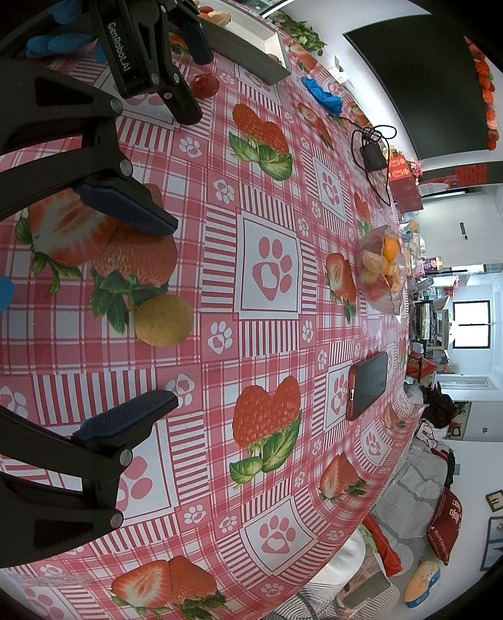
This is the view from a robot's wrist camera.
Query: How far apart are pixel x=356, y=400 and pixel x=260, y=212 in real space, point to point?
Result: 24.9 cm
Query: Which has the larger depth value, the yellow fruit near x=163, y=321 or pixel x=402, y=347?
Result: Pixel x=402, y=347
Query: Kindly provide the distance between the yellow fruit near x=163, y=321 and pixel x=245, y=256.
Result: 8.0 cm
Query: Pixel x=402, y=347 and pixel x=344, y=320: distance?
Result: 37.0 cm
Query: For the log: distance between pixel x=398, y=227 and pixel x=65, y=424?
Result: 74.1 cm
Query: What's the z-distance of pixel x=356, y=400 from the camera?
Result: 26.4 cm
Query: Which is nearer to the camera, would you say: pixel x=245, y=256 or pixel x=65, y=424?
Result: Pixel x=65, y=424
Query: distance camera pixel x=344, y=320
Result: 25.5 cm
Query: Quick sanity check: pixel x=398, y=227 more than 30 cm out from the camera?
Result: Yes
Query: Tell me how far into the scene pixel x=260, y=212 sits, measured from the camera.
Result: 17.1 cm
